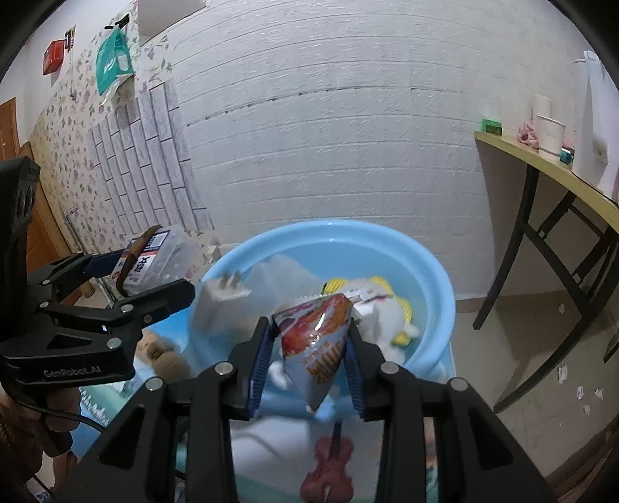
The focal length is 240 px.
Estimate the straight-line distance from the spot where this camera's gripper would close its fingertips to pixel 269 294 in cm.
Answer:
6.0

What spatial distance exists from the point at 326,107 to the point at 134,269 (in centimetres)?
59.8

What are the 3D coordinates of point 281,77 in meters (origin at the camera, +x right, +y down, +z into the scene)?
(-0.066, -0.487, 0.488)

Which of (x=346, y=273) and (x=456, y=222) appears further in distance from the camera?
(x=456, y=222)

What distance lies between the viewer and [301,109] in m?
0.539

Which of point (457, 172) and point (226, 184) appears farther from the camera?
point (226, 184)

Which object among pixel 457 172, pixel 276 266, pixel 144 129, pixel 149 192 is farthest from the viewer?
pixel 149 192

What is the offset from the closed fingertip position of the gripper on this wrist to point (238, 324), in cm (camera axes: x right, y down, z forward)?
(-5.6, 1.4, 5.1)

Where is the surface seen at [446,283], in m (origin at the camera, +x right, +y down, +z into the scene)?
(0.125, 0.020, 0.186)

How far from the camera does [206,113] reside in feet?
1.866

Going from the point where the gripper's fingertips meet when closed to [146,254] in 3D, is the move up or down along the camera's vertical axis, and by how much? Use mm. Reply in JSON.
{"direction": "up", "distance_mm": 41}

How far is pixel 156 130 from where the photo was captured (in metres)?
0.613

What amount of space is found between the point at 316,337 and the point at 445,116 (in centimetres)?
66.7

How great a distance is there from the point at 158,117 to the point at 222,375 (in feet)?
2.873

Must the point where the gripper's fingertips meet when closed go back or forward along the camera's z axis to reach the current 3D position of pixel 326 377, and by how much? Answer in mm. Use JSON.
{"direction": "back", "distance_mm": 32}

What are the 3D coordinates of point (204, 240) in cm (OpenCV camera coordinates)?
(-40.0, -8.3, 87.1)

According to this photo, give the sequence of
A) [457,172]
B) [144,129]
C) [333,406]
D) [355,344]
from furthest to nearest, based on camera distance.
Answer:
[144,129]
[457,172]
[333,406]
[355,344]

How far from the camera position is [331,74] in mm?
466

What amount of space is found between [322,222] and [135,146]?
0.849 m

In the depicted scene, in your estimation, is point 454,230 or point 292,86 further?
point 454,230

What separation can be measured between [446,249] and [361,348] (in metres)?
0.769

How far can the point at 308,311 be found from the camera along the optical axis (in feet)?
0.365

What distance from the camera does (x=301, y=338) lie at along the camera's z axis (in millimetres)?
100

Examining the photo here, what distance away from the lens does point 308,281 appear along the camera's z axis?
20.9cm

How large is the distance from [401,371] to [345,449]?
15.7cm

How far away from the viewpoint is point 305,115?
54.8cm

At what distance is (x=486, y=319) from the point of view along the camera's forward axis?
78.9 cm
